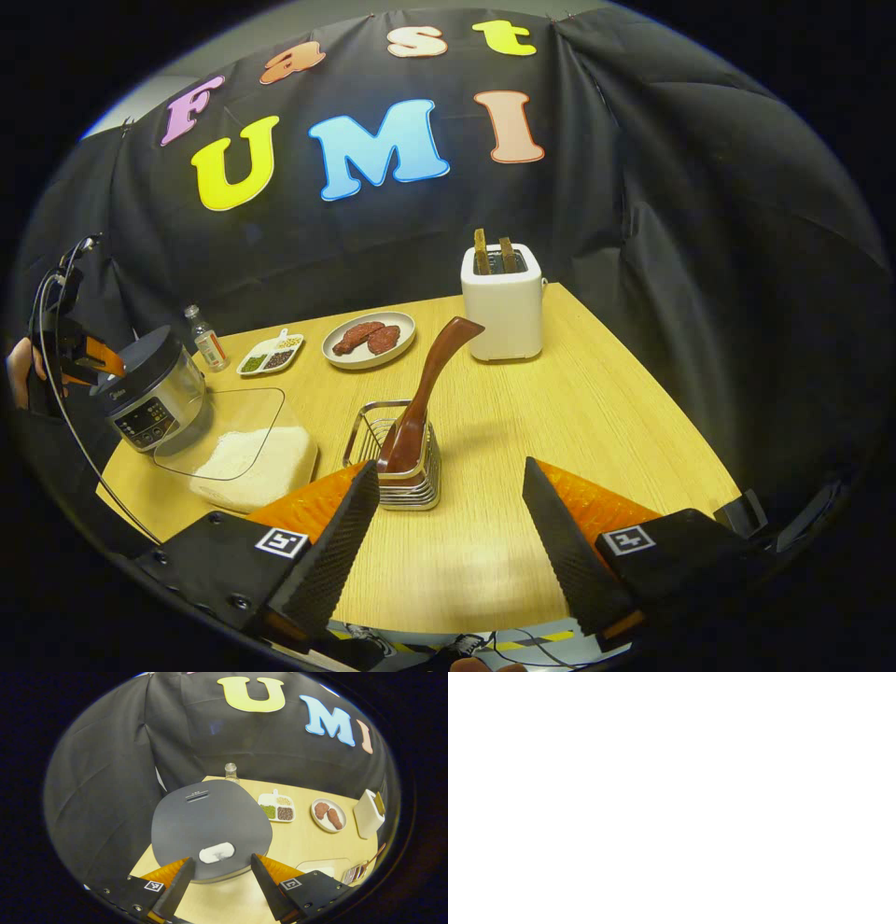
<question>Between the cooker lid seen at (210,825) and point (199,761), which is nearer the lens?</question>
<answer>The cooker lid seen at (210,825).</answer>
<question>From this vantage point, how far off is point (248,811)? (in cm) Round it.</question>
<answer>~20 centimeters.</answer>
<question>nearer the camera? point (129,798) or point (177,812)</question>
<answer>Point (177,812).</answer>
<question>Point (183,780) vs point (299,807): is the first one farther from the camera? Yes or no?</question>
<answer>Yes.</answer>
